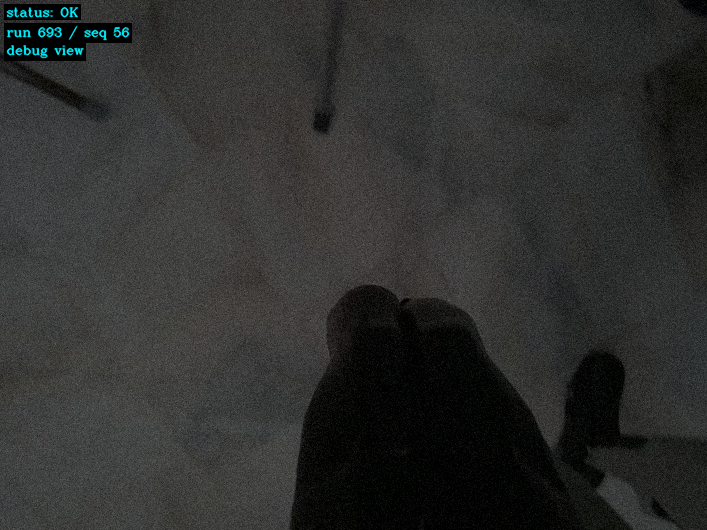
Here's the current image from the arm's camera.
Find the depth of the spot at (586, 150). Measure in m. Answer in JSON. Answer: {"answer_m": 0.664}
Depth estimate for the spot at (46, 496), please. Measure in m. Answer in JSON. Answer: {"answer_m": 0.680}
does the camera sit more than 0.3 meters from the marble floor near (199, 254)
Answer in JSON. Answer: {"answer": true}
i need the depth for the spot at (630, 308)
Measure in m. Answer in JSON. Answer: {"answer_m": 0.665}
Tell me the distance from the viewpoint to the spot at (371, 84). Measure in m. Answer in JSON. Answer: {"answer_m": 0.662}
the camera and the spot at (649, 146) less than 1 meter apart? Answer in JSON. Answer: {"answer": true}
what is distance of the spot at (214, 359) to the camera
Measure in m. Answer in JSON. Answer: {"answer_m": 0.671}
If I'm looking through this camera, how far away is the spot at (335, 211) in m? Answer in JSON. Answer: {"answer_m": 0.666}
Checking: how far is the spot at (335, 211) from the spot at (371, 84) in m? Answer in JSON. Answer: {"answer_m": 0.195}
